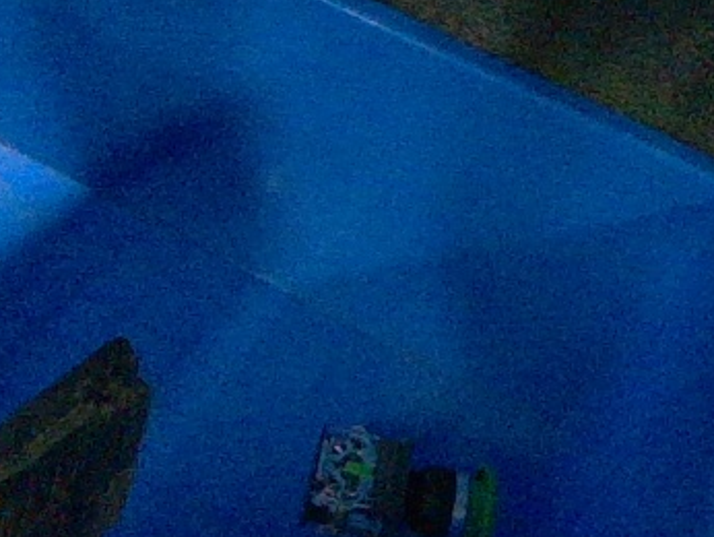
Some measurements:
Input: In gripper-forward terms, how far away is the green button at (x=403, y=490) from the tips, in millimetres? A rough figure will do.
Output: about 148 mm
Input: How far must the arm move sideways so the gripper is aligned with the green button at (x=403, y=490), in millimetres? A rough figure will do.
Output: left: 14 mm
